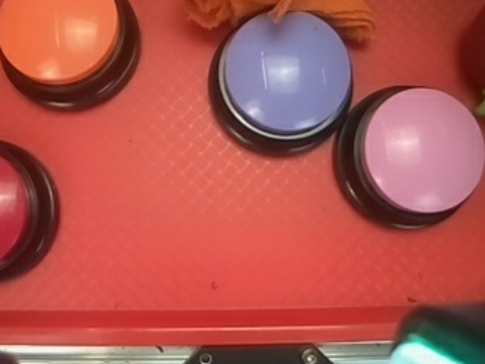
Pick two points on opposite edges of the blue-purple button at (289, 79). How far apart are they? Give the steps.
True size: about 7.6 cm
Opposite edges: (219, 83), (352, 77)
Apparent size = sqrt((352 - 219)^2 + (83 - 77)^2) = 133 px
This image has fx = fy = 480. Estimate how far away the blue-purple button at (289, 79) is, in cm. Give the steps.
Distance from the camera = focal length * true size / apparent size = 480 * 7.6 / 133 = 27.4 cm
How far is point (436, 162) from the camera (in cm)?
26.5
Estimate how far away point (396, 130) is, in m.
0.266
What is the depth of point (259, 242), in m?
0.296
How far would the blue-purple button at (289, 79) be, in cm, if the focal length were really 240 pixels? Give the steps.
Distance from the camera = focal length * true size / apparent size = 240 * 7.6 / 133 = 13.7 cm
